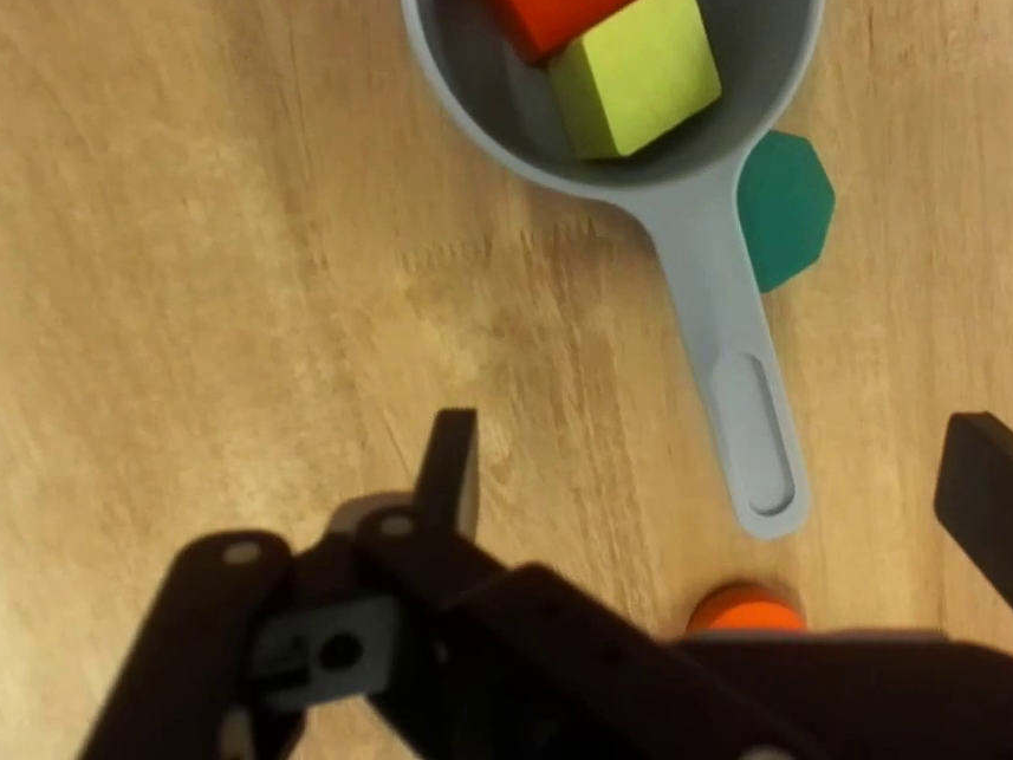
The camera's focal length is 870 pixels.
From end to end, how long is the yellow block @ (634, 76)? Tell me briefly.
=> About 0.040 m, I think.
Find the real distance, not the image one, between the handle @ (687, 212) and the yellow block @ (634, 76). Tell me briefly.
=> Roughly 0.036 m in a straight line.
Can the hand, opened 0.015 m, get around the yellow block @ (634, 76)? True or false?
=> False
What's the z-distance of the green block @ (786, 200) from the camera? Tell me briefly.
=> Estimated at 0.201 m.
